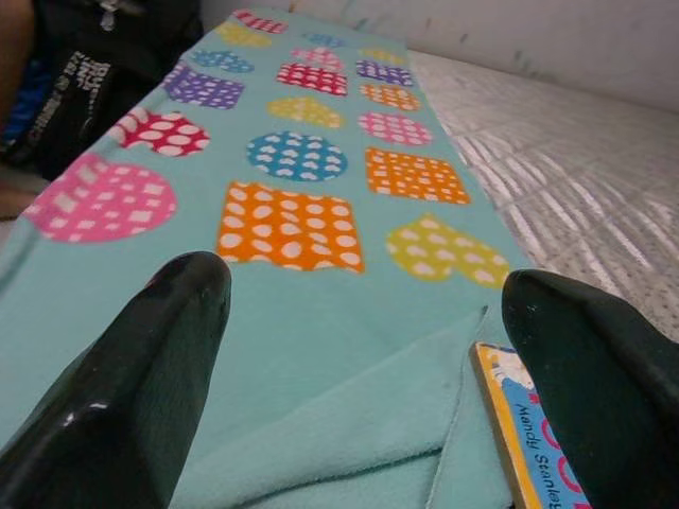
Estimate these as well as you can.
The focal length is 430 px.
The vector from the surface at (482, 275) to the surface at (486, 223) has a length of 112mm.
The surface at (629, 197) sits 689mm from the camera.
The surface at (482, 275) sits 420mm from the camera.
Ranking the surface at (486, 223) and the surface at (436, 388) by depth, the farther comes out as the surface at (486, 223).
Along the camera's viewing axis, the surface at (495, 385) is 293mm out.
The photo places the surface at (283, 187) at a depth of 482mm.
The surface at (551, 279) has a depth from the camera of 88mm.
